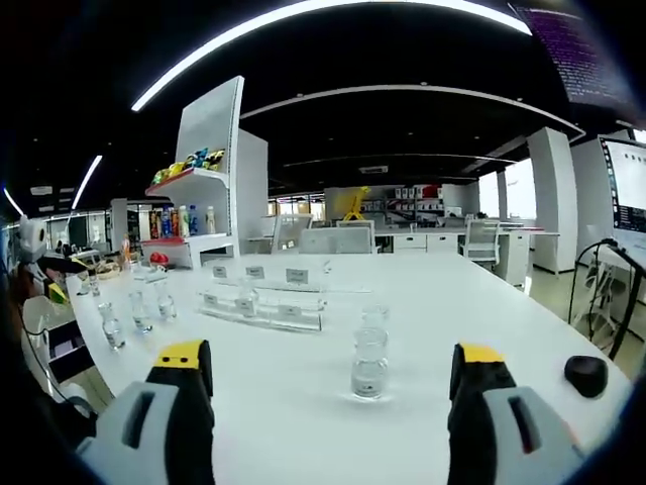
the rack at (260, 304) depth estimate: 42.3 cm.
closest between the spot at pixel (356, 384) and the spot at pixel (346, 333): The spot at pixel (356, 384).
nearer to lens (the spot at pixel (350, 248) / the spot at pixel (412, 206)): The spot at pixel (350, 248).
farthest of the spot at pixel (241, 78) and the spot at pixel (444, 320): The spot at pixel (241, 78).
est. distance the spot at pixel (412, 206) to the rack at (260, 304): 549.2 cm.
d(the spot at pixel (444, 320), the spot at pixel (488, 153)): 550.3 cm.
